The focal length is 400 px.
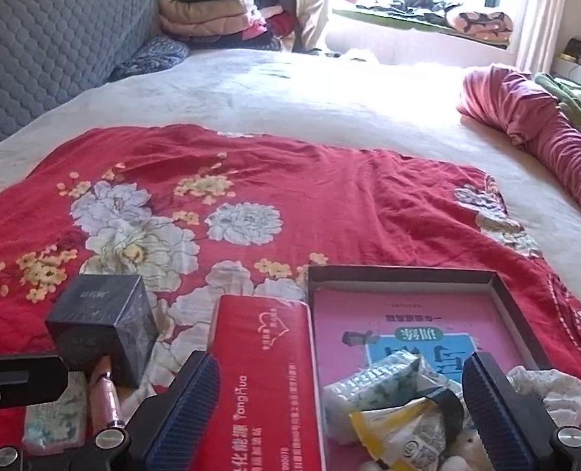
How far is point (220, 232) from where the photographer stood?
515mm

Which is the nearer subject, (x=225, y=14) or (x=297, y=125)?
(x=297, y=125)

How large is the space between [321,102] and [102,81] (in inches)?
32.44

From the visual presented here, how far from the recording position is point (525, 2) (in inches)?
89.05

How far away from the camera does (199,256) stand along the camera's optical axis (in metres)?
0.466

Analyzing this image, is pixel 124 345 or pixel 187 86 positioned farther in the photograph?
pixel 187 86

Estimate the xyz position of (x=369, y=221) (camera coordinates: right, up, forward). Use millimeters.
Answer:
(109, 19, 548)

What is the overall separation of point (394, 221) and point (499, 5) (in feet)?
12.049

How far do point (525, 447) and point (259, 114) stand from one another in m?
0.944

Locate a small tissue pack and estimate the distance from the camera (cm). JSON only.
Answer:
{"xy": [371, 387], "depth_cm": 26.0}

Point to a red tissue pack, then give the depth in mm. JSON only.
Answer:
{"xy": [257, 428], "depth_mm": 205}

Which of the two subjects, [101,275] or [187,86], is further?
[187,86]

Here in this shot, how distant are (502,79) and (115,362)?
3.810 feet

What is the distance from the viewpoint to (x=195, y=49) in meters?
1.750

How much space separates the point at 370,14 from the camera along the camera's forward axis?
2.598 meters

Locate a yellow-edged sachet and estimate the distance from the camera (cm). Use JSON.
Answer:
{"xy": [403, 444], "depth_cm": 21.0}

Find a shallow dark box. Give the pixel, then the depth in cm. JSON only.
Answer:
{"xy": [520, 327], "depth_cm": 36.0}

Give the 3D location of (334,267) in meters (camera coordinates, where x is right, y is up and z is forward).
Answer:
(0.046, -0.033, 0.415)

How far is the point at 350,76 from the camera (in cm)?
140.6

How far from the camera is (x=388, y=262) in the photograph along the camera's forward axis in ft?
1.555

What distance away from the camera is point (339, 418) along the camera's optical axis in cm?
25.4
